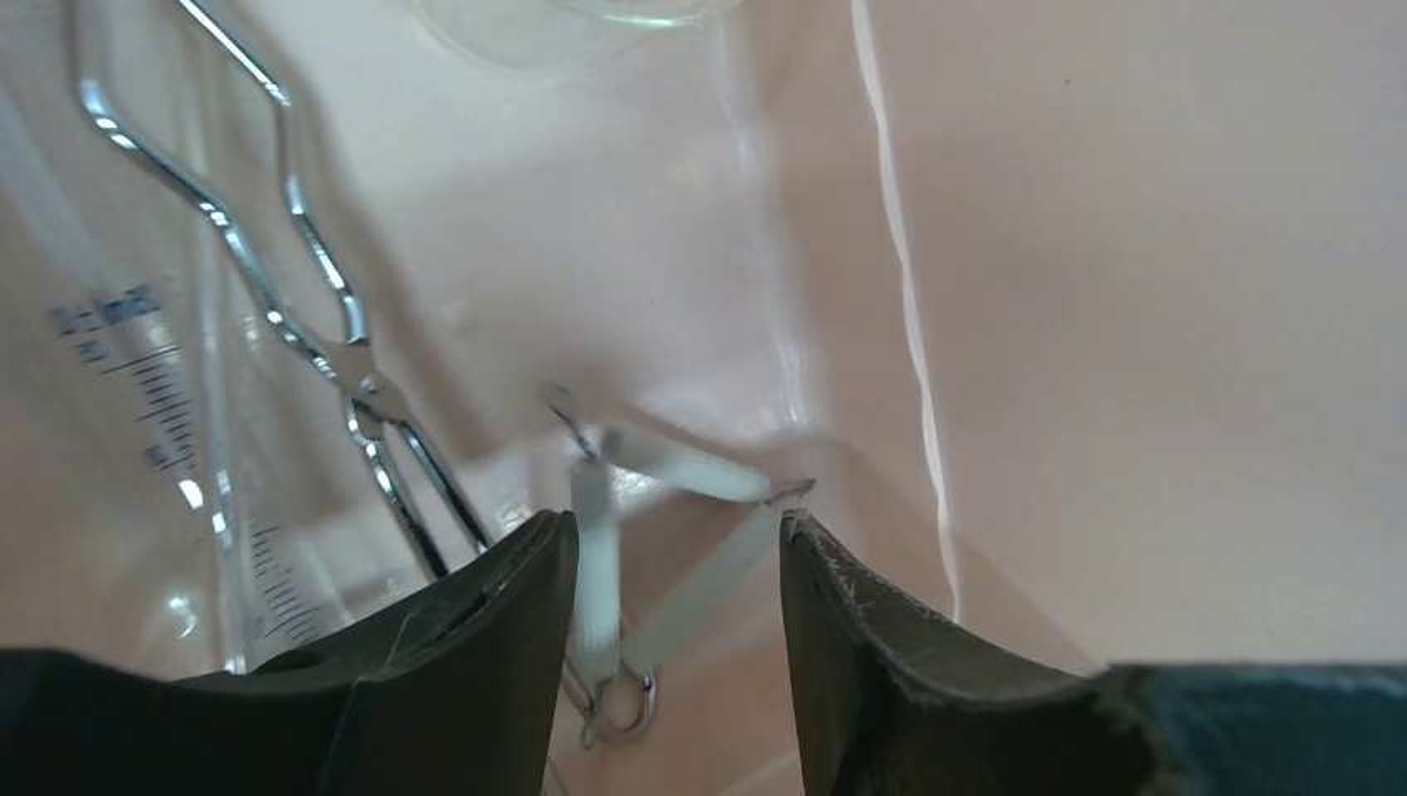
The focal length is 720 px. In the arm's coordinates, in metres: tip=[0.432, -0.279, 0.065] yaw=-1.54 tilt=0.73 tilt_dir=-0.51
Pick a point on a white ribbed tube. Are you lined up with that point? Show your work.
White ribbed tube: at (657, 456)
Going straight down, the gripper lands at: (620, 472)
Gap right in the image ~ 0.010 m
Gap up in the image ~ 0.004 m
Image right, in the arm's axes = (cos(yaw), sin(yaw)) = (cos(-1.54), sin(-1.54)) = (0.031, -1.000)
Image up, in the arm's axes = (-sin(yaw), cos(yaw)) = (1.000, 0.031)
Move = gap right * image right + gap up * image up = 0.010 * (0.031, -1.000) + 0.004 * (1.000, 0.031) = (0.004, -0.010) m
New position = tip + move = (0.432, -0.279) + (0.004, -0.010) = (0.436, -0.289) m
Distance to move = sqrt(0.004**2 + (-0.010)**2) = 0.011 m
Lined up (within 0.02 m)? 0.011 < 0.02, so yes
